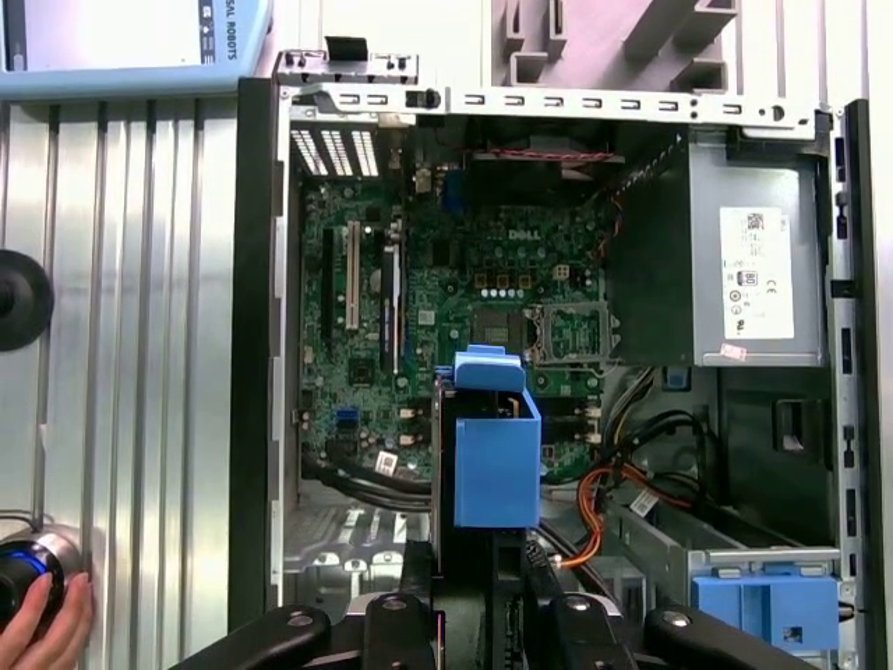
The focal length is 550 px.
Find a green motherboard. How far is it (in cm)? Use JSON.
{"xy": [401, 300], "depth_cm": 38.3}
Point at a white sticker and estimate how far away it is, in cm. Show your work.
Position in the image: (755, 233)
Endpoints: (755, 209), (758, 338)
Size in pixels = sqrt((758 - 755)^2 + (338 - 209)^2) = 129 px
Actual size: about 7.7 cm
Distance from the camera = focal length * actual size / size in pixels = 550 * 7.7 / 129 = 32.8 cm
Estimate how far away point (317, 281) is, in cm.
44.7
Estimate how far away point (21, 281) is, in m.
0.442
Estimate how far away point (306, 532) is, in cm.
36.7
